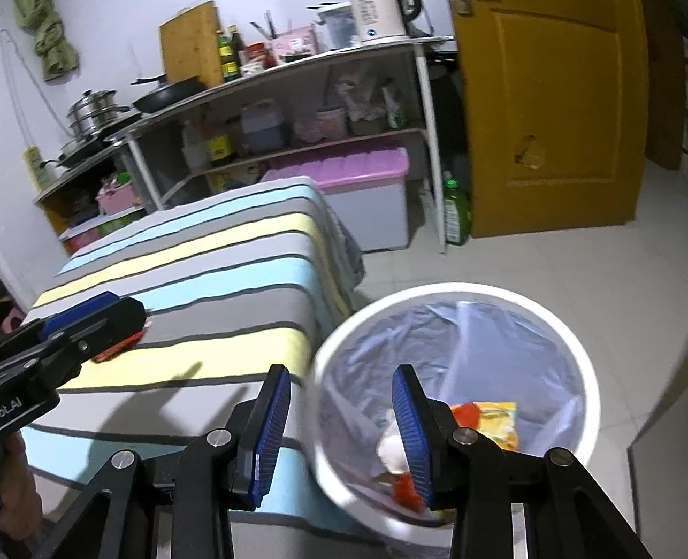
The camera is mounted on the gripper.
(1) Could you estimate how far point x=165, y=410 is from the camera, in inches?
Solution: 8.5 in
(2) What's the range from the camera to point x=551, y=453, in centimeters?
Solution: 6.5 cm
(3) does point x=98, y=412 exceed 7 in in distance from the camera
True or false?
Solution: true
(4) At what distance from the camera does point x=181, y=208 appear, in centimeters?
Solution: 55.9 cm
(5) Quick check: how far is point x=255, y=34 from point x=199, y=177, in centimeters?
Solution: 70.0 cm
